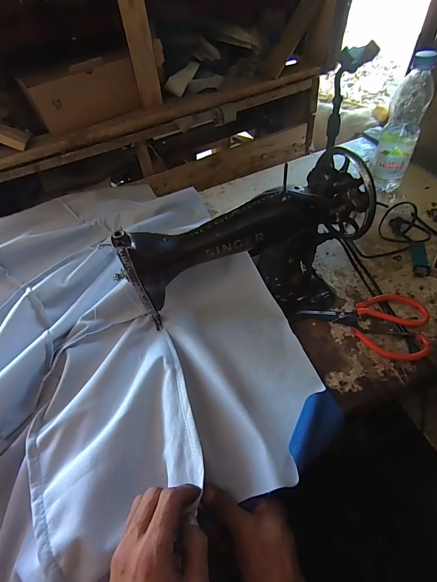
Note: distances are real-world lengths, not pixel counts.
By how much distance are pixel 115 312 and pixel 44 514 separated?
0.275 m

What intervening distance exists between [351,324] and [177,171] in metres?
0.624

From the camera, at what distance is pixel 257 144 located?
85.9 centimetres

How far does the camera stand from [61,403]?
426mm

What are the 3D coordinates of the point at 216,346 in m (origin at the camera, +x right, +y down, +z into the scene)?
(-0.003, 0.087, 0.473)

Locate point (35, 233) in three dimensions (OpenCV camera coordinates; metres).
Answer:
(-0.387, -0.122, 0.639)

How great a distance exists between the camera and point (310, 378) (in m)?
0.424

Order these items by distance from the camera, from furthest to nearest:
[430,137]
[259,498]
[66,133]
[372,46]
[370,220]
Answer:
[430,137], [66,133], [372,46], [370,220], [259,498]

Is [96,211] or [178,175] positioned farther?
[178,175]

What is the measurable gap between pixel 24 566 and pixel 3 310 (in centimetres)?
37.3

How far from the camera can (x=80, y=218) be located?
2.258ft

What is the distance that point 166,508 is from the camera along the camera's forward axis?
0.271 m

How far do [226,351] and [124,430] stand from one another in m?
0.178

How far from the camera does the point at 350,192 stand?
38.6cm

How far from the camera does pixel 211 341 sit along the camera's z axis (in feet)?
1.574

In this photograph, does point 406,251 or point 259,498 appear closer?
point 259,498

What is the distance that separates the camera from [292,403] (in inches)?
16.06

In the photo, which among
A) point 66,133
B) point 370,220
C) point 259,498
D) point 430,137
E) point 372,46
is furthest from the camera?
point 430,137

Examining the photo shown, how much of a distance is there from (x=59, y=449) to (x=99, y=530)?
106 millimetres

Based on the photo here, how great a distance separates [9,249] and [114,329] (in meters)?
0.305

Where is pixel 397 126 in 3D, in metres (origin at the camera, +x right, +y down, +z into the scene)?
(0.332, -0.304, 0.562)

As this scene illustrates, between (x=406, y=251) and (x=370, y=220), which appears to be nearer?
(x=370, y=220)

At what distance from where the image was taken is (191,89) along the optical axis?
0.748 metres
